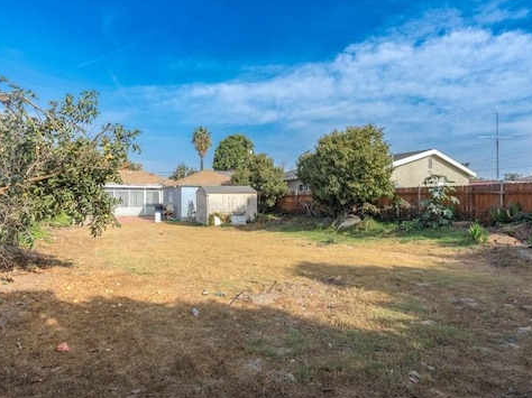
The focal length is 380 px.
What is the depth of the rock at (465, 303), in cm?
532.4
